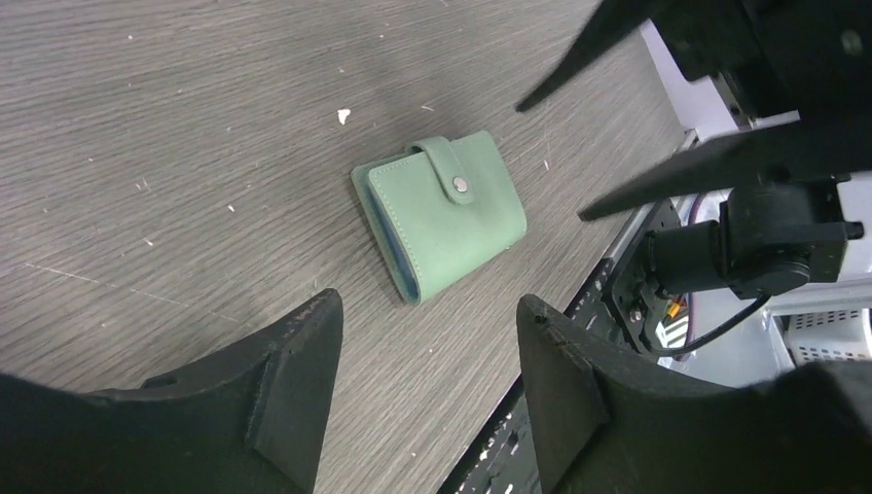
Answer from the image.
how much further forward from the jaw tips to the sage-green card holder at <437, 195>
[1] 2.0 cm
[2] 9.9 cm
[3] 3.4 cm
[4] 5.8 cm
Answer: 2
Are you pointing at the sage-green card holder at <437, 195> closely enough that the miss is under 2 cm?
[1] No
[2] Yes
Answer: 1
